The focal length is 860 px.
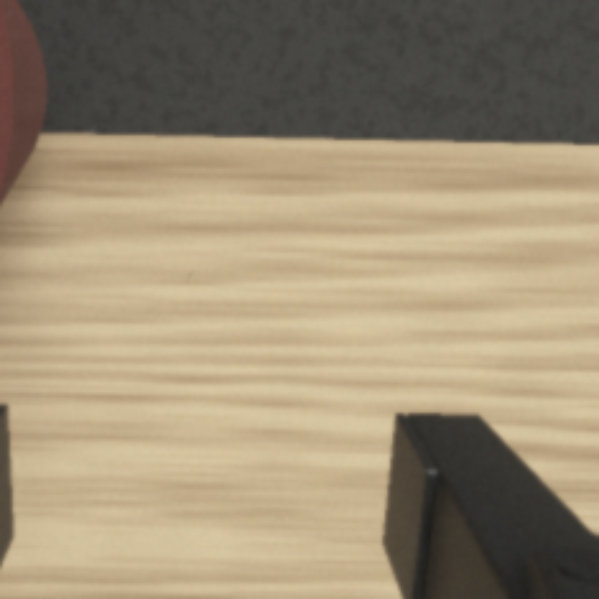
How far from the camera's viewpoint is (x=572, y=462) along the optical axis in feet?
0.735

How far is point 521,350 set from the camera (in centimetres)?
21.6

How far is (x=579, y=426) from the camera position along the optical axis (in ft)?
0.728

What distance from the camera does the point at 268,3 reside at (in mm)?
194

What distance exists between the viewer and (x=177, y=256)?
20.4 centimetres

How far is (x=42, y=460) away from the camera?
213mm

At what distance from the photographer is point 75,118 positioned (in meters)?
0.196
